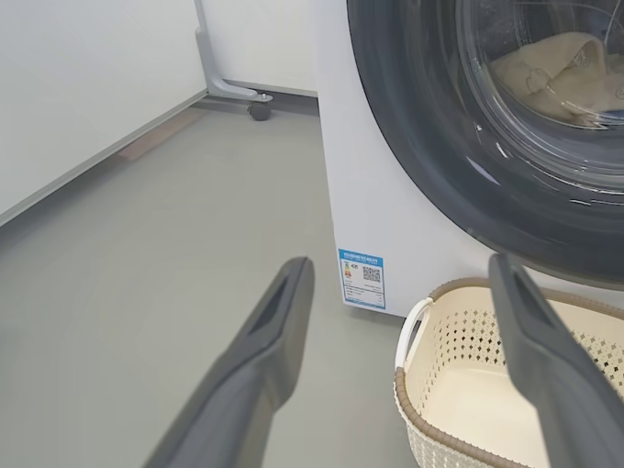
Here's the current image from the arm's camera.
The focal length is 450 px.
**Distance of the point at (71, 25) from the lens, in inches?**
It's 35.7 in away.

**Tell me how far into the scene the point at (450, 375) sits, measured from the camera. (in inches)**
The depth is 23.1 in.

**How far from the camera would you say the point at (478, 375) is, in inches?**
I'd estimate 23.1 in.

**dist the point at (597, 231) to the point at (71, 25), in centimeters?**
97.1 cm

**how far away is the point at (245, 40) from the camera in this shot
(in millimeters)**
I'd say 1167 mm.

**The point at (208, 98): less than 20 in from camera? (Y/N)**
N

